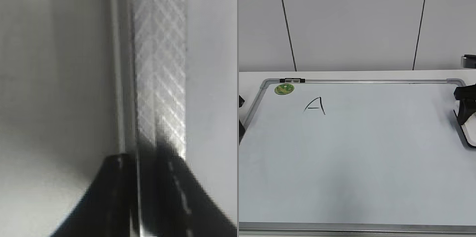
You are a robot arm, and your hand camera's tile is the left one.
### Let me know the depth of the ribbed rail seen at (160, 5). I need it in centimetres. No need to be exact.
Around 11 centimetres

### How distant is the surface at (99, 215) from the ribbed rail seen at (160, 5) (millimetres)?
Around 55 millimetres

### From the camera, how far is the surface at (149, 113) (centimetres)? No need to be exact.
Around 12 centimetres

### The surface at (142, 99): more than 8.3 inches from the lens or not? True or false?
False

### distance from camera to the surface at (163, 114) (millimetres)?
Around 123 millimetres

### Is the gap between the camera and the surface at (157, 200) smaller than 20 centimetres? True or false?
True

